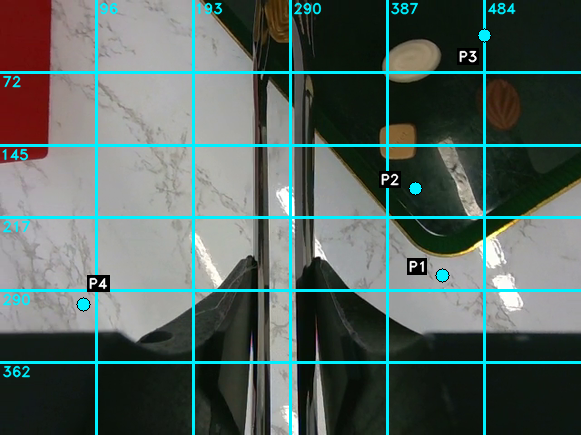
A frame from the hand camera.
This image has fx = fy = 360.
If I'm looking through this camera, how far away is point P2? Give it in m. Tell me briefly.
Close to 0.276 meters.
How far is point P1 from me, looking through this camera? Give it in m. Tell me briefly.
Roughly 0.291 meters.
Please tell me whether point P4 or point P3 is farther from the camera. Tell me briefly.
The farther one is point P4.
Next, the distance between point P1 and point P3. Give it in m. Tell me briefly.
Looks like 0.179 meters.
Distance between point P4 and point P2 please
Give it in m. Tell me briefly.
Around 0.416 meters, point to point.
